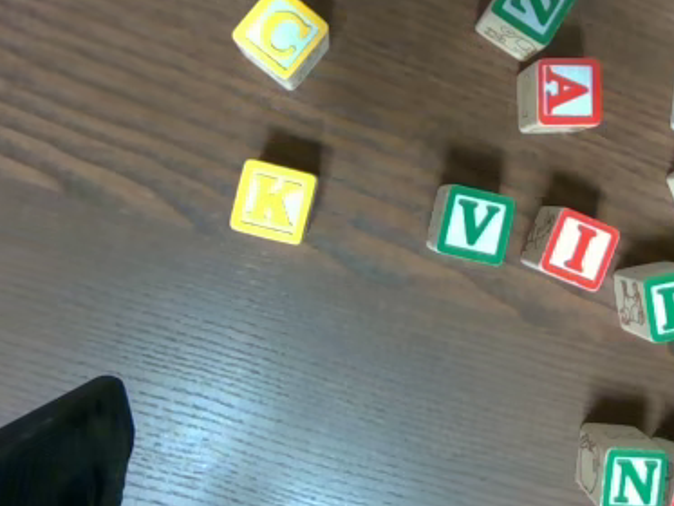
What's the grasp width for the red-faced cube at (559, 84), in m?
0.037 meters
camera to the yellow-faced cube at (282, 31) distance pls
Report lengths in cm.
24.3 centimeters
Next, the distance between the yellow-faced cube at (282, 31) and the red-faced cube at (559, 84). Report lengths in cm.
12.0 centimeters
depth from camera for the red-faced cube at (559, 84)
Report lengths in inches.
10.1 inches
